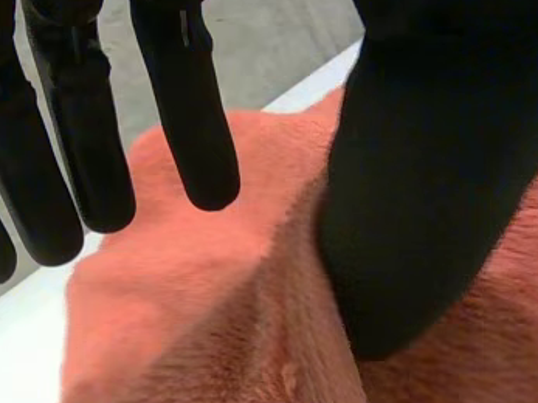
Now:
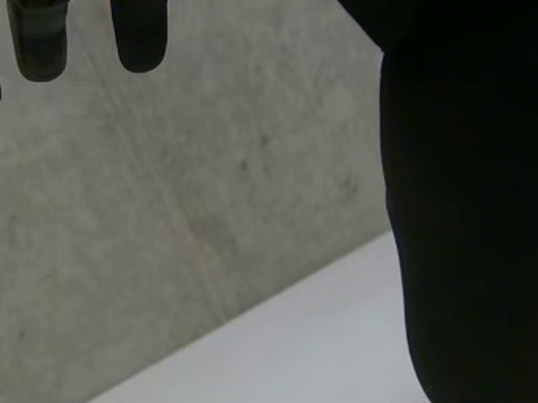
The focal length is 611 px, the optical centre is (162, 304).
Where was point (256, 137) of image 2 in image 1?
out of view
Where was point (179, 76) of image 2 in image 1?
out of view
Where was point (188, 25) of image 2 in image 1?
out of view
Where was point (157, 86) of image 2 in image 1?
out of view
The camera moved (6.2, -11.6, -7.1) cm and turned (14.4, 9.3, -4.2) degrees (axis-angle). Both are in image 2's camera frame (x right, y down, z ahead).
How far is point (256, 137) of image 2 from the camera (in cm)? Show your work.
In image 1: out of view, so can't triangulate
Estimated depth ≈ 71.9 cm
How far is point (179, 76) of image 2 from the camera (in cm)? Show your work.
In image 1: out of view, so can't triangulate
Estimated depth ≈ 68.5 cm
